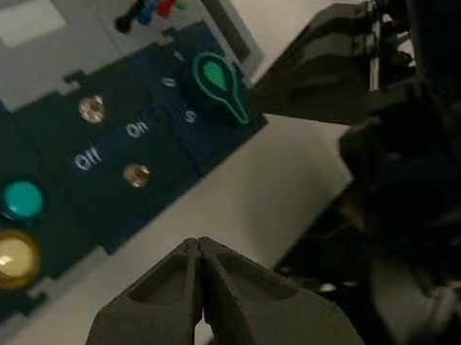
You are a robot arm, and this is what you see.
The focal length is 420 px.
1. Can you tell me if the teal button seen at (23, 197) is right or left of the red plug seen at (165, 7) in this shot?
Left.
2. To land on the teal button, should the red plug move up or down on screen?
Down.
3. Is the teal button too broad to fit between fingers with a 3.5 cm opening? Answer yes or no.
No.
